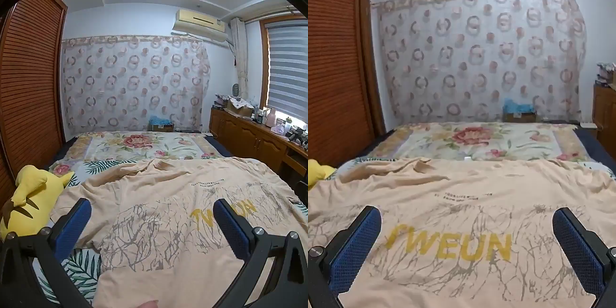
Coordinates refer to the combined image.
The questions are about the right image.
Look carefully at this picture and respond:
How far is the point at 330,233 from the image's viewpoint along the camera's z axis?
10.47 inches

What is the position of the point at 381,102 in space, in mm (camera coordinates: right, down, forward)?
(-965, -612, 2278)

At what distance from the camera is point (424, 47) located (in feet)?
6.42

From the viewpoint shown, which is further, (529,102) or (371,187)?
(529,102)

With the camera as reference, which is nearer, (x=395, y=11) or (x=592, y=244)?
(x=592, y=244)

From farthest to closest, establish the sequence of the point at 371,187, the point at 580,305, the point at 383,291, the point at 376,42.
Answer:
the point at 376,42, the point at 371,187, the point at 383,291, the point at 580,305

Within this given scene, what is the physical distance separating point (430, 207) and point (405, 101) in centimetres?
213.5

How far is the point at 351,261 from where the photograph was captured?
0.230ft

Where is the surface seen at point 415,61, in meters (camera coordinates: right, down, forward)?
(-0.505, -0.994, 2.038)

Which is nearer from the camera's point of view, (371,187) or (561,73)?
(371,187)

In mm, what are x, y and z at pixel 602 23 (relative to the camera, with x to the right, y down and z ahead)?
(1489, -1377, 1473)

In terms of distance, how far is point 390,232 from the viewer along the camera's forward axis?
0.28 metres

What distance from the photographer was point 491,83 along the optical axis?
2.02 metres

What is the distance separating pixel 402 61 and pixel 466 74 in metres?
0.74

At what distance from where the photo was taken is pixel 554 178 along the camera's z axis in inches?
13.92

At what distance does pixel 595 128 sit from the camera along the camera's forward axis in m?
1.82

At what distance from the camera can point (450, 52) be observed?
195.0 cm

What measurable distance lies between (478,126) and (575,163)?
1.11 m

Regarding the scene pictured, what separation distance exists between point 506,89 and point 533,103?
326 mm

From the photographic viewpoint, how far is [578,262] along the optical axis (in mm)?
69

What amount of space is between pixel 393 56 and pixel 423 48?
0.36 meters

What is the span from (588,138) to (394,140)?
1266mm

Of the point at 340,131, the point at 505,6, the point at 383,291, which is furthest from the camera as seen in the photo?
the point at 505,6
